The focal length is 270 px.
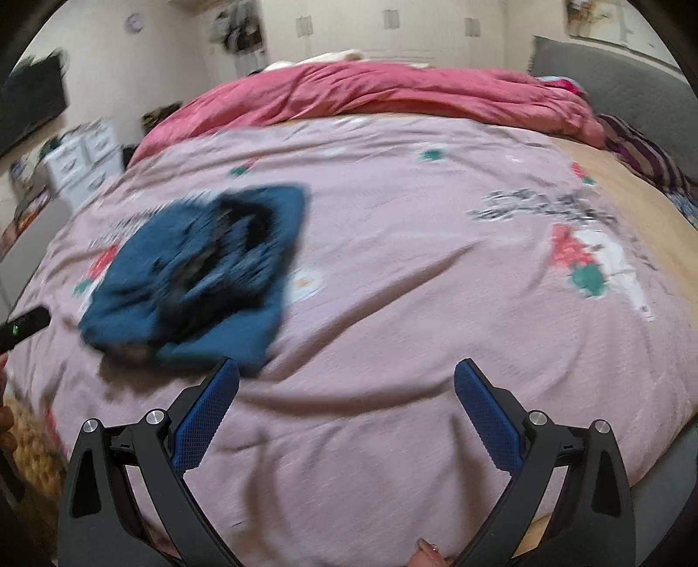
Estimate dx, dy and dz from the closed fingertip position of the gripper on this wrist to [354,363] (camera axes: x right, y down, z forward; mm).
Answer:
(3, 7, 19)

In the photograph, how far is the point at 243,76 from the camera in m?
2.29

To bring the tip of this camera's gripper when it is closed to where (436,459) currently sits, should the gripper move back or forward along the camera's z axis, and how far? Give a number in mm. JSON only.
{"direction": "back", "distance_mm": 21}

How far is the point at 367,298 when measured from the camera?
18.3cm

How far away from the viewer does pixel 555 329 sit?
5.48 inches

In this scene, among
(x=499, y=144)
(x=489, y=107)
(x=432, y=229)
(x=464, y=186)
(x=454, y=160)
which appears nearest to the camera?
(x=432, y=229)

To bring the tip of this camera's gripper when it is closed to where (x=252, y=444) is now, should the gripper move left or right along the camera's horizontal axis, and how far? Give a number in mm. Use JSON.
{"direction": "left", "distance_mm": 53}

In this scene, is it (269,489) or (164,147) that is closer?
(269,489)

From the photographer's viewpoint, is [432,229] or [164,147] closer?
[432,229]

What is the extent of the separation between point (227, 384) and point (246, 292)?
0.256 ft

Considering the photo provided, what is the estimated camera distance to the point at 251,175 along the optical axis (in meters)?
0.36

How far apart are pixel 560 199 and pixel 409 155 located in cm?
22.4

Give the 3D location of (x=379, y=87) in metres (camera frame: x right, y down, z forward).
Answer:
(0.096, -0.583, 0.621)

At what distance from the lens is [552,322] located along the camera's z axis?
0.468ft

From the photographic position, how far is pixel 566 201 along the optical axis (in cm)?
24.4

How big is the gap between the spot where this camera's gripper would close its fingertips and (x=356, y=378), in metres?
0.02

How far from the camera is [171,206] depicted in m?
0.23

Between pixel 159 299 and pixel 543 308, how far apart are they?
25.7 centimetres

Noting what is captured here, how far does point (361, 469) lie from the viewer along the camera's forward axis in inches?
4.34

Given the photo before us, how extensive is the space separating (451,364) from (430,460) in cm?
5.5

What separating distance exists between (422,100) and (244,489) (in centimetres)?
83.6

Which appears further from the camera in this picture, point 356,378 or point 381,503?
point 356,378

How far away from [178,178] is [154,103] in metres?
2.29

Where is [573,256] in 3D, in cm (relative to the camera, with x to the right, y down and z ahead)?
(20.9, -2.8, 17.9)

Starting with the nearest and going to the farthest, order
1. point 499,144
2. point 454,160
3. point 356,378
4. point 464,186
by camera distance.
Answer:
1. point 356,378
2. point 464,186
3. point 454,160
4. point 499,144

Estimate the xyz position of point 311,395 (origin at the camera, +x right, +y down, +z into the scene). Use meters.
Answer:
(-0.019, 0.058, 0.135)

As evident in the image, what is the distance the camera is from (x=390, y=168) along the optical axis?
33.0 centimetres
